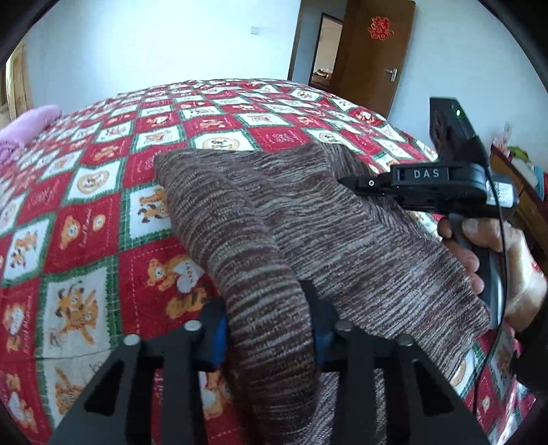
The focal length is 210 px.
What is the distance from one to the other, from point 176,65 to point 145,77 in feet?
0.917

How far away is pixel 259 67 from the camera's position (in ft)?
5.128

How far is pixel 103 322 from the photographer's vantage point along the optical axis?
0.329 ft

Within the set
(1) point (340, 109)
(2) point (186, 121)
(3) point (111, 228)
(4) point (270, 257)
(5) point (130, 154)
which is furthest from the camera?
(1) point (340, 109)

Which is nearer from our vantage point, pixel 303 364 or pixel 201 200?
pixel 303 364

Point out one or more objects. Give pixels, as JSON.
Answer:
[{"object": "bed", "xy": [85, 205]}, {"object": "brown knitted garment", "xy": [274, 239]}]

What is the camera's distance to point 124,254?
0.142 metres

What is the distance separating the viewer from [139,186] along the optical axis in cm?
20.1

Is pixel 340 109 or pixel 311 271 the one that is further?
pixel 340 109

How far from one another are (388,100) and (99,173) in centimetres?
240.4

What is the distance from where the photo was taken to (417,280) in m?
0.123

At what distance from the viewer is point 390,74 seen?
1.396 m

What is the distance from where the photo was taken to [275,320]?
0.083 m

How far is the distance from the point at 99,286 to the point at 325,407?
0.562ft

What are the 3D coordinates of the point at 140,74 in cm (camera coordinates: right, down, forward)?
(-103.5, -128.1, 107.8)

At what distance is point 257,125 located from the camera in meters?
0.325

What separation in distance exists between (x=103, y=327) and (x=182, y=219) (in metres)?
0.096

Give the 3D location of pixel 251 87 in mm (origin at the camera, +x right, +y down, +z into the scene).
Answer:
(-61, -546, 644)
